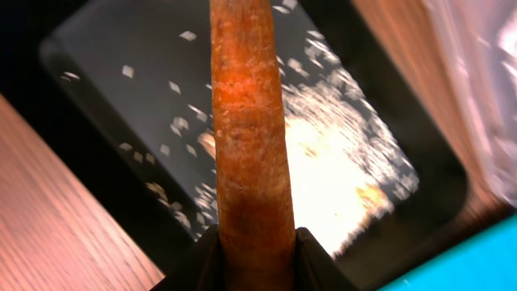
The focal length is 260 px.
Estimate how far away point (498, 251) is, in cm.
20.7
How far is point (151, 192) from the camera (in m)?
0.195
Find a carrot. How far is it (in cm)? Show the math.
Location: (254, 184)
Opposite edges: (216, 147), (284, 142)
Size in pixels = √((284 - 216)² + (147 - 142)²) = 68 px
True size ≈ 2.3 cm
Distance = focal length · true size / size in pixels = 260 · 2.3 / 68 = 8.8 cm
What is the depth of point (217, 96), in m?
0.087
